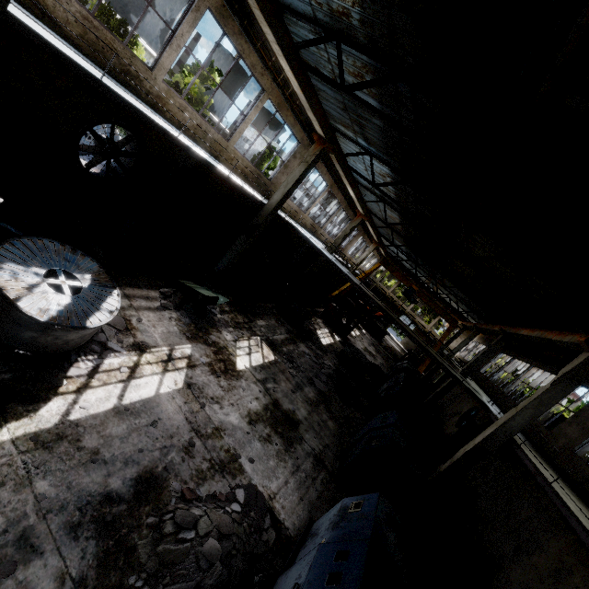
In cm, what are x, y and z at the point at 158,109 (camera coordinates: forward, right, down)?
(1023, -472, -641)

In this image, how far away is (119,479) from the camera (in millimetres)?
4562

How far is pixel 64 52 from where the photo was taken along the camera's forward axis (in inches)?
234

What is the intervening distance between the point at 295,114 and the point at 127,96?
874cm

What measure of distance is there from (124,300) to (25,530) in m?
5.39

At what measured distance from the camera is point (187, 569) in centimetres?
405

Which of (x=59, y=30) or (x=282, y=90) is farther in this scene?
(x=282, y=90)

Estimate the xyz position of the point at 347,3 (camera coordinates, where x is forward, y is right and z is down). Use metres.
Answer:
(7.70, 1.38, -7.61)

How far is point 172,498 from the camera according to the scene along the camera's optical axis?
4887 mm

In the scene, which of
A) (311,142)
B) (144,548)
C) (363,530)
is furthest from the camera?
(311,142)

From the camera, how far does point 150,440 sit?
17.7 feet

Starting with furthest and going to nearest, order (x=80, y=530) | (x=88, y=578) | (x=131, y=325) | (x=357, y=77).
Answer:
(x=357, y=77) → (x=131, y=325) → (x=80, y=530) → (x=88, y=578)

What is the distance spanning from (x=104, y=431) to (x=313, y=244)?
44.2 ft

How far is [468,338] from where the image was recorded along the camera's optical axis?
26609mm

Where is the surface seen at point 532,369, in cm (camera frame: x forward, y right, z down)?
(1952, 1576, 497)

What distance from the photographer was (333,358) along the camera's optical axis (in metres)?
16.9

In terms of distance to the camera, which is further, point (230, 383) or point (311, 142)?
point (311, 142)

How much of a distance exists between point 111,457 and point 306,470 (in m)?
4.82

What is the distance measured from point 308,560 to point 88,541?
3174mm

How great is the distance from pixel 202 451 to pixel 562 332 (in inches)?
549

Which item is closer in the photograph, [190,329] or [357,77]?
[190,329]

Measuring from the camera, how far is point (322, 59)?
1106 centimetres

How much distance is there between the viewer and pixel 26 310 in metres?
4.58
